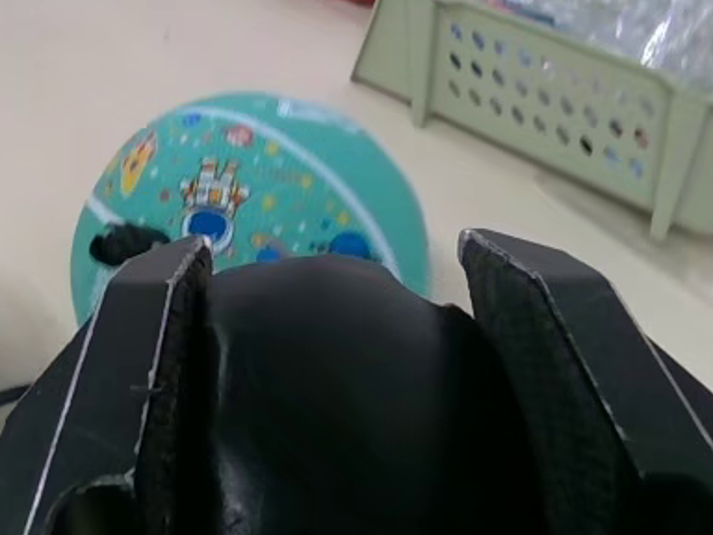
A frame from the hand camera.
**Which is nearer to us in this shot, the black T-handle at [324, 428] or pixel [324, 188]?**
black T-handle at [324, 428]

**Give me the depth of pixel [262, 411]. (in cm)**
7.1

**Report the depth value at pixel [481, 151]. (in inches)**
22.9

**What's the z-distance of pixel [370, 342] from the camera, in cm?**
7.9

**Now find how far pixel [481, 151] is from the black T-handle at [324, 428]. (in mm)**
530

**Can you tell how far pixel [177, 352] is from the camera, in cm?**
7.1

